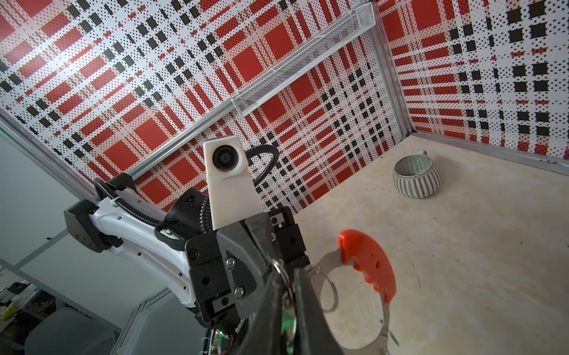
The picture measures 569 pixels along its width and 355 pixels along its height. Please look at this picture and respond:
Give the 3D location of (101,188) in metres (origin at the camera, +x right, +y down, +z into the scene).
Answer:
(-0.321, 0.022, 0.344)

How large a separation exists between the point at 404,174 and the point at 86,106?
2.970ft

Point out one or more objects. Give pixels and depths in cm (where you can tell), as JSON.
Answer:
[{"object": "keys", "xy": [288, 323]}, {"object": "grey ribbed cup", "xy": [415, 178], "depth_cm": 47.2}]

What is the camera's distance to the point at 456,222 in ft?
1.368

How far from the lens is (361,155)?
80.2 centimetres

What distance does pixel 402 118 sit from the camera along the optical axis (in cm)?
75.7

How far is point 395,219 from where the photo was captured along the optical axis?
501mm

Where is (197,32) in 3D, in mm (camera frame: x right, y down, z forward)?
(-249, -374, 558)

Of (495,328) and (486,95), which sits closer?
(495,328)

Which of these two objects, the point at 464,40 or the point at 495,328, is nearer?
the point at 495,328

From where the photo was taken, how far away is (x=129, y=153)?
0.624 m

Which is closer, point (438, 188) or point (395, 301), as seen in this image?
point (395, 301)

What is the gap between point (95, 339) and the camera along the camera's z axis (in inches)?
36.00

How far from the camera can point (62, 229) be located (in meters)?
0.679

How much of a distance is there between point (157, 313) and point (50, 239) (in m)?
0.434

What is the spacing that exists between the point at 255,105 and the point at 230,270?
480mm

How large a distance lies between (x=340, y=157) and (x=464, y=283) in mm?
514

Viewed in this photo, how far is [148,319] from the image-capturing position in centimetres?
74.8
